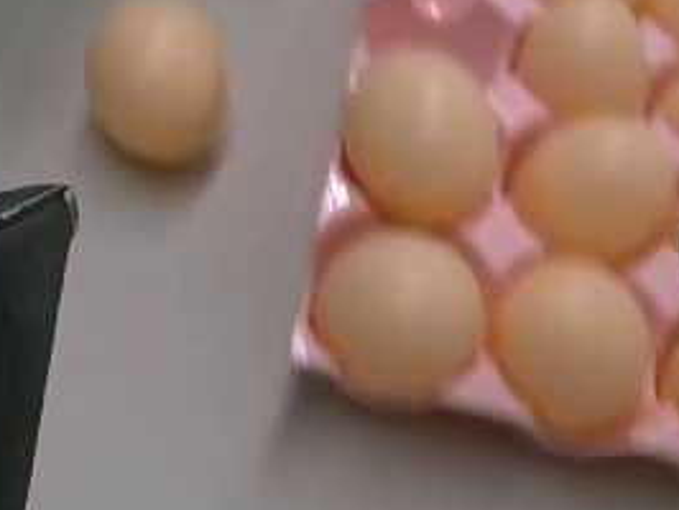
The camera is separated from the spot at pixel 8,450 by 8.2 cm.
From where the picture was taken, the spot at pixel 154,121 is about 26.7 cm away.
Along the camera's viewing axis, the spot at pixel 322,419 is 25.4 cm out.
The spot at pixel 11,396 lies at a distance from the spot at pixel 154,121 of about 19.1 cm.
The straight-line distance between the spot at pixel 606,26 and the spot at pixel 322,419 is 14.0 cm.
